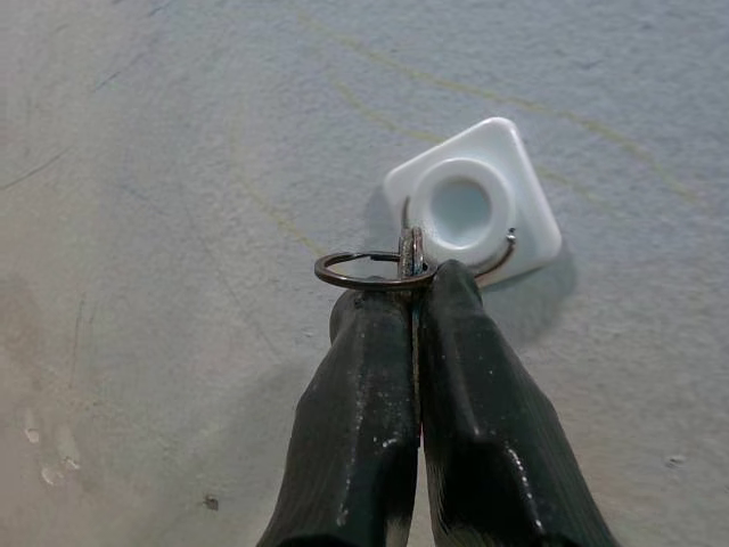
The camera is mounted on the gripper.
Q1. Out of the point at (x=84, y=87) and the point at (x=627, y=125), which is closer in?
1) the point at (x=84, y=87)
2) the point at (x=627, y=125)
A1. 2)

Q2. Range to the point at (x=418, y=29)?
1) 2.5 inches
2) 1.3 inches
3) 9.8 inches
4) 5.0 inches
A2. 4)

Q3. depth of the point at (x=236, y=23)
1) 20.1 inches
2) 13.6 inches
3) 9.3 inches
4) 6.3 inches
A3. 4)

Q4. Please report the distance between the lens and the point at (x=608, y=139).
1) 4.2 inches
2) 7.0 inches
A4. 1)

Q5. the depth at the point at (x=65, y=415)?
1) 10.2 inches
2) 6.1 inches
A5. 1)

Q6. How far away does the point at (x=468, y=205) sit from the point where this was shot?
1) 2.5 inches
2) 1.3 inches
3) 4.6 inches
4) 8.6 inches
A6. 3)

Q7. What's the spatial distance between the point at (x=608, y=139) and the point at (x=418, y=29)?
1) 3.3 inches
2) 2.3 inches
3) 1.1 inches
4) 1.6 inches
A7. 2)

